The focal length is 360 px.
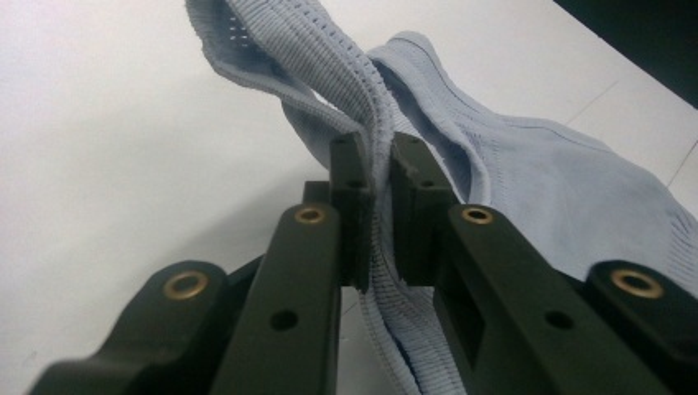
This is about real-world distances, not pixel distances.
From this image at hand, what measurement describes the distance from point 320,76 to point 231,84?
0.144 m

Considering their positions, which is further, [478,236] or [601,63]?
[601,63]

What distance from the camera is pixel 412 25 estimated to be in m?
0.322

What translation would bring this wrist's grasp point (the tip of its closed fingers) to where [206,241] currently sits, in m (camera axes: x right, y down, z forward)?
(-0.075, 0.026, 0.069)

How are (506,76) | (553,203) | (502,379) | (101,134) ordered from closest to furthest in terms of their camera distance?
(502,379) < (101,134) < (553,203) < (506,76)

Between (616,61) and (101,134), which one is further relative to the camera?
(616,61)

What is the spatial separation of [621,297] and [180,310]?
7.4 centimetres

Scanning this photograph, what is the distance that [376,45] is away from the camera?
0.293 metres

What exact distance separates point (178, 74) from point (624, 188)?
32.1cm

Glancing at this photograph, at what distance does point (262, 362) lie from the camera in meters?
0.047

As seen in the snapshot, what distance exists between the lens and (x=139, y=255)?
0.164 m

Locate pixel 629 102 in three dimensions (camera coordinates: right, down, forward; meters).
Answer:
(0.280, -0.094, 0.352)

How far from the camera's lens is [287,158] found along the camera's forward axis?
0.214m

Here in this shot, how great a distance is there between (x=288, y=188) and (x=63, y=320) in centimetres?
11.6

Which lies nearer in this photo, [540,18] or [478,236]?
[478,236]

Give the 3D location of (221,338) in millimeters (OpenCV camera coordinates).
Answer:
(-22, 25, 62)

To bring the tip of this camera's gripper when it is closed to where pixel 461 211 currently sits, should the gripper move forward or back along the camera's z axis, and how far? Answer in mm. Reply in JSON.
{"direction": "back", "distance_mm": 26}

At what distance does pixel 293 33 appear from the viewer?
10.3 centimetres

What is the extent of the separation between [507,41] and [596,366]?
14.81 inches

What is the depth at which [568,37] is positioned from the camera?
0.391 m

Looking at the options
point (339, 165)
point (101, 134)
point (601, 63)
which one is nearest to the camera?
point (339, 165)

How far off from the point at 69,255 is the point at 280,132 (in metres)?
0.124

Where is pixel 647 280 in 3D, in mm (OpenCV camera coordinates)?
(54, 15, 64)

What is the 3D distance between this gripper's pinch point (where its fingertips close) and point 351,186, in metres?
0.019

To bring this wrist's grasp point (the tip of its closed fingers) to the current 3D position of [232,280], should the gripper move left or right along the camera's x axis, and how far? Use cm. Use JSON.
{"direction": "left", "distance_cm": 2.8}

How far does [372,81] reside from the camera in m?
0.108

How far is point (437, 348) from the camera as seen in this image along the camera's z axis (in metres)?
0.117
